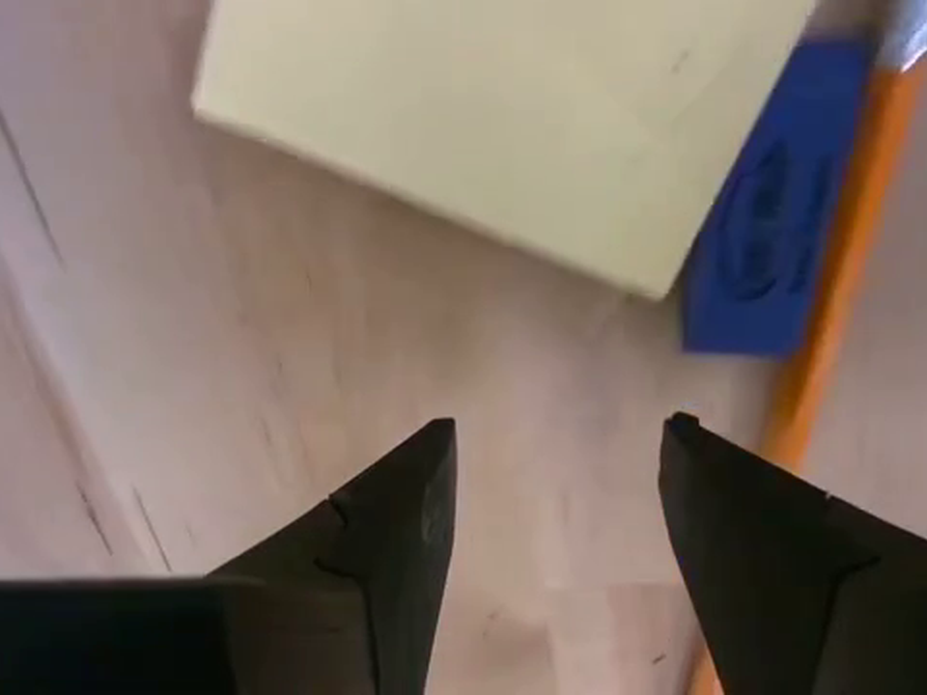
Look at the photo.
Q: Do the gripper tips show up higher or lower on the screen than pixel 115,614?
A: The gripper tips are higher in the photo.
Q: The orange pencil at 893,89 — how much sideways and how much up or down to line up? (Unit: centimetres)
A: 4.9 cm right and 5.9 cm up to line up with the orange pencil at 893,89.
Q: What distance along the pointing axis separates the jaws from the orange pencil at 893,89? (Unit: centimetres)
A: Around 1.0 cm to go.
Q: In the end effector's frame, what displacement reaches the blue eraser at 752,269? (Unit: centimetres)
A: Head 2.9 cm right, 3.1 cm up and 0.7 cm forward.
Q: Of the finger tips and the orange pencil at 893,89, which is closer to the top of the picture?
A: The orange pencil at 893,89 is closer to the top edge than the finger tips.
